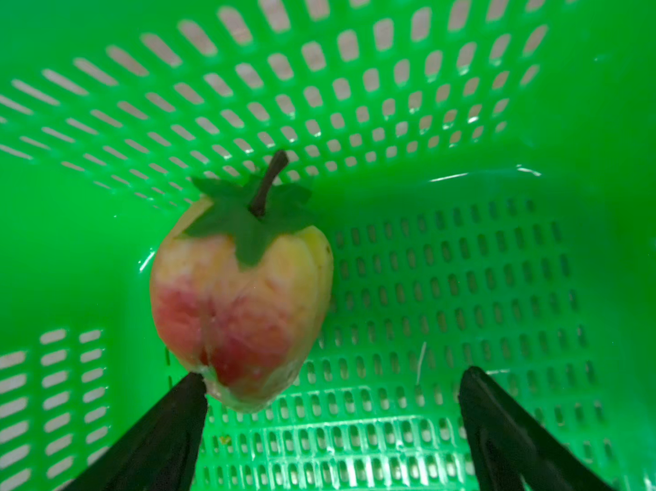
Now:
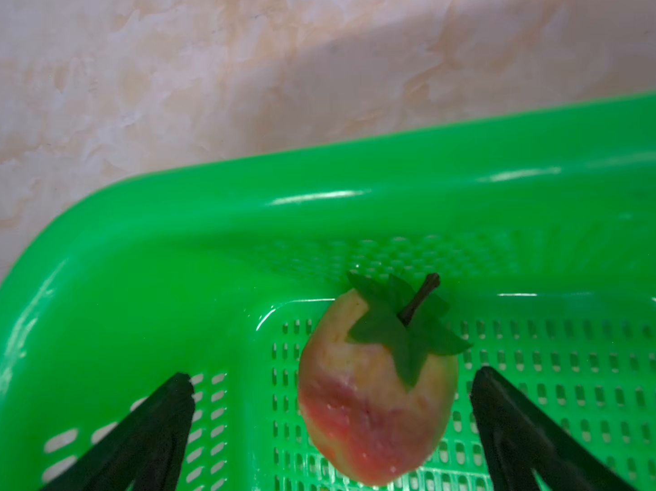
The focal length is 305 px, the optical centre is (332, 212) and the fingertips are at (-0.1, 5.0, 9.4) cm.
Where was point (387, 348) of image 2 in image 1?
[230, 238]
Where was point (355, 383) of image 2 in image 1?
[195, 283]
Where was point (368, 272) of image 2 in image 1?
[225, 178]
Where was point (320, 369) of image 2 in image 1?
[159, 282]
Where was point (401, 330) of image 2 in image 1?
[249, 219]
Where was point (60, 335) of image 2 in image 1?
out of view
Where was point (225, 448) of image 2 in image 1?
[105, 415]
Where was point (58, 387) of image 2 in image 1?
out of view
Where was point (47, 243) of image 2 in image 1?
out of view
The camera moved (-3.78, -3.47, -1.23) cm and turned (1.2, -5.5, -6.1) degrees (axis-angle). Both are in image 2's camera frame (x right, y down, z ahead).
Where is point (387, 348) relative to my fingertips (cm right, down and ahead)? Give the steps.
Match in image 1: (230, 238)
Lens distortion: small
Without the rotation = (230, 238) rotated by (-1.2, 5.5, 6.1) degrees = (259, 234)
Disparity in x = 259 - 387 = -128 px
Pixels from centre = 259 - 332 = -73 px
Depth = (focal length × move right - pixels from centre × move ahead) / disparity = (305 × (-3.78) - (-73) × (-1.23)) / (-128) = (-1152.9 - 89.79) / (-128) = -1242.69 / (-128) = 9.7 cm
Right of the camera ≈ 1.8 cm
Down from the camera ≈ 4.1 cm
From the fingertips = (right, down, depth) - fingertips = (1.8, 4.1, 9.7) - (-0.1, 5.0, 9.4) = (1.9, -0.9, 0.3) cm
If I closed now, would that point be between the fingertips? maybe
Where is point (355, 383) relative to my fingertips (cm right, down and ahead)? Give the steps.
Match in image 1: (195, 283)
Lens distortion: small
Without the rotation = (195, 283) rotated by (-1.2, 5.5, 6.1) degrees = (222, 274)
Disparity in x = 222 - 355 = -133 px
Pixels from centre = 222 - 332 = -110 px
Depth = (focal length × move right - pixels from centre × move ahead) / disparity = (305 × (-3.78) - (-110) × (-1.23)) / (-133) = (-1152.9 - 135.3) / (-133) = -1288.2 / (-133) = 9.7 cm
Right of the camera ≈ 0.7 cm
Down from the camera ≈ 5.1 cm
From the fingertips = (right, down, depth) - fingertips = (0.7, 5.1, 9.7) - (-0.1, 5.0, 9.4) = (0.8, 0.1, 0.3) cm
If I closed now, would that point be between the fingertips? yes
